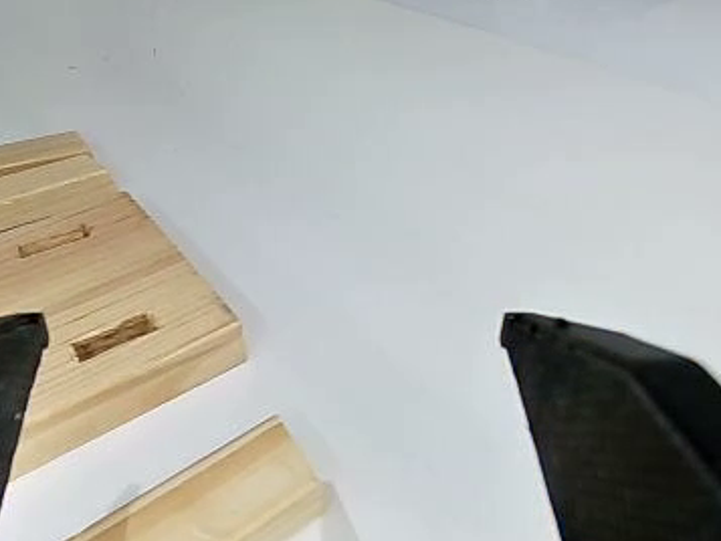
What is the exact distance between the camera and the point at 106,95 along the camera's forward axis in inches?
19.34

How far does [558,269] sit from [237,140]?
237 millimetres

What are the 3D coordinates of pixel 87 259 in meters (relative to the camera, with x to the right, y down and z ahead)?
(-0.136, -0.006, 0.293)

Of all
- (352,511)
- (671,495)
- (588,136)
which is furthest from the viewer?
(588,136)

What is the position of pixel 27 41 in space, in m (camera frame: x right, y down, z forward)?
(-0.330, -0.228, 0.585)

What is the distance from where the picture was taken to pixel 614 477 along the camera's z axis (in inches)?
2.93

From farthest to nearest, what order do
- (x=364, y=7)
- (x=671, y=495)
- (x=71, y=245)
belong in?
(x=364, y=7) > (x=71, y=245) > (x=671, y=495)

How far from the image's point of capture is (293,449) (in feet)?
0.72

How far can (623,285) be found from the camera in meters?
0.32

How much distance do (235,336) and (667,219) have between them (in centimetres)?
25.7

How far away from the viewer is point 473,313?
303mm

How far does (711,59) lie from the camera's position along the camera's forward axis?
1.813ft

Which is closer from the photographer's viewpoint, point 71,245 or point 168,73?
point 71,245

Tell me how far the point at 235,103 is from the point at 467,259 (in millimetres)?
248

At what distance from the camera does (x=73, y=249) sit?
0.30 meters

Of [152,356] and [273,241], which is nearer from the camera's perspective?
[152,356]

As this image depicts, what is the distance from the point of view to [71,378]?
235mm

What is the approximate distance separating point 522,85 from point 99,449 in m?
0.42

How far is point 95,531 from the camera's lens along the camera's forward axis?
7.55 inches

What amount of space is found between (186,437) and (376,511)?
81 mm

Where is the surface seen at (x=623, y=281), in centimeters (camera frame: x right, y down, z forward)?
(13.0, 0.6, 32.6)

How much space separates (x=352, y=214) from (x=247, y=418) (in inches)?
6.17

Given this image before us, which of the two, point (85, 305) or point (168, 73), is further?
point (168, 73)
